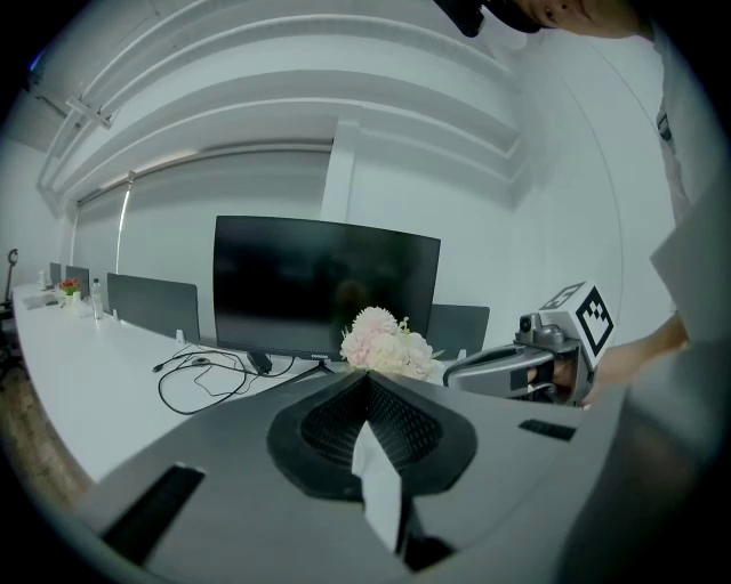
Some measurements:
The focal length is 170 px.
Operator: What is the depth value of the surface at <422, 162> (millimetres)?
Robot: 654 millimetres
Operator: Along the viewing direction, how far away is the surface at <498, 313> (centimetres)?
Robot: 77.5 centimetres
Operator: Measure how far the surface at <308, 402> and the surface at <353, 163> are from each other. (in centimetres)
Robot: 78.9 centimetres
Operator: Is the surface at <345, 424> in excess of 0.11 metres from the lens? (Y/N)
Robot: N
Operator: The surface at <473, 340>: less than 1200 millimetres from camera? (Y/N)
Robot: Y
